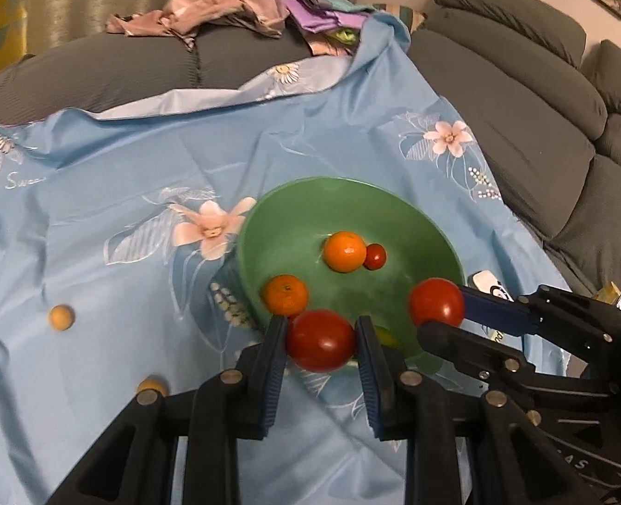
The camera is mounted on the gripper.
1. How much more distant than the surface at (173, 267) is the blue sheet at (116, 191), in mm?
Around 62 mm.
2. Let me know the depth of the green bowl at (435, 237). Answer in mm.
Around 273 mm.
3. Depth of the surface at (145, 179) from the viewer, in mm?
Around 339 mm.
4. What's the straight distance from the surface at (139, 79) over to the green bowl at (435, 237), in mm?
Around 535 mm.
